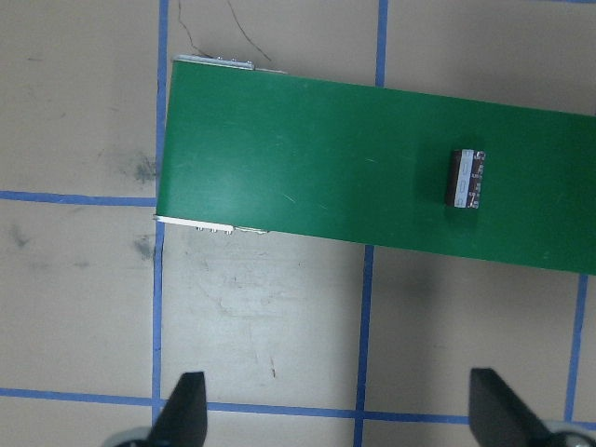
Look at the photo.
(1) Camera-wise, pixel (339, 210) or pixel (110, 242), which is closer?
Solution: pixel (339, 210)
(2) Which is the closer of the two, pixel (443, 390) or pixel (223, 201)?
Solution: pixel (223, 201)
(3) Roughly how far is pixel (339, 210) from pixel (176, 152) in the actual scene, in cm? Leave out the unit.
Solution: 16.9
